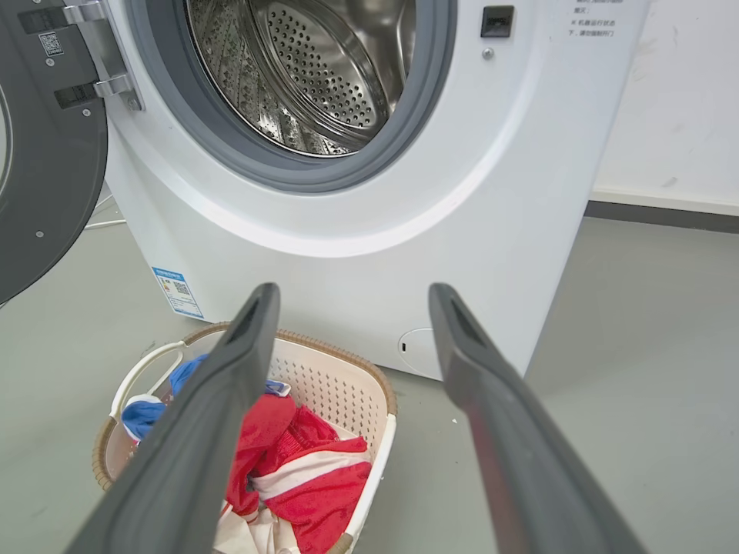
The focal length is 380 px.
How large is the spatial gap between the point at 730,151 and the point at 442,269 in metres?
0.77

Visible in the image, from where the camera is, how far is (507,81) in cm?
31.3

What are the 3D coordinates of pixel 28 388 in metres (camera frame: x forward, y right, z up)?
(0.630, -0.608, -0.199)

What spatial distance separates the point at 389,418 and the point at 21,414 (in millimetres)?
640

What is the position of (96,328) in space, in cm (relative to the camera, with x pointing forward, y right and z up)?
(73.8, -55.7, -10.5)

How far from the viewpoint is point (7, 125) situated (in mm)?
348

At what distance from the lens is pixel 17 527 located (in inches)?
17.90

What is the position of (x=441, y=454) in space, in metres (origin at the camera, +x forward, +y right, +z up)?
(0.527, 0.097, -0.243)

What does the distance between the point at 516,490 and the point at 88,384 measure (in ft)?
2.57

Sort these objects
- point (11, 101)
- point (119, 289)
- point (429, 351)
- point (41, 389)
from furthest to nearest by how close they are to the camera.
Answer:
1. point (119, 289)
2. point (41, 389)
3. point (429, 351)
4. point (11, 101)

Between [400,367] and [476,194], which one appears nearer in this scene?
[476,194]

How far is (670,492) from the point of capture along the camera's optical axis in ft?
1.56

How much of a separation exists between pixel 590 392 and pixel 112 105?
76.8 cm

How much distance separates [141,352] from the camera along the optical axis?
0.68m

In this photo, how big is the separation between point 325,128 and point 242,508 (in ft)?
2.16

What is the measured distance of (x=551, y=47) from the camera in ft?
0.91

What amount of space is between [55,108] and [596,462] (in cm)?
77.2

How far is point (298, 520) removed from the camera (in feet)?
1.41

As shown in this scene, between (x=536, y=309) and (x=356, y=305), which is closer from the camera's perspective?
(x=536, y=309)

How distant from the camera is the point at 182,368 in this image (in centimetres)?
44.5

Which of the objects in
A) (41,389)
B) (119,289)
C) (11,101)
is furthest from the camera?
(119,289)

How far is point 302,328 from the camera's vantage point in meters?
0.59

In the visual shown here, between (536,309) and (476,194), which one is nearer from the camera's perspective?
(476,194)
